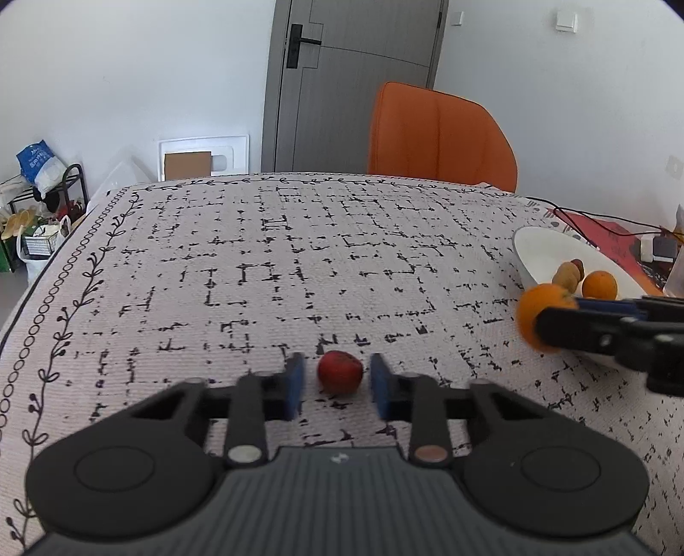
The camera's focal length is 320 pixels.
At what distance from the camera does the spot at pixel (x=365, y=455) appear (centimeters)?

5.9

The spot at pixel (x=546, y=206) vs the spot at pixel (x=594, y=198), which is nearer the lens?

spot at pixel (x=546, y=206)

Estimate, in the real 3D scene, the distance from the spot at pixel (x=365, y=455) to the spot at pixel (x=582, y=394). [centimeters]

20.8

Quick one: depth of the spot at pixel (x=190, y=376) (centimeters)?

15.1

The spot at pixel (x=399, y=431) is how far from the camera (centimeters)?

14.7

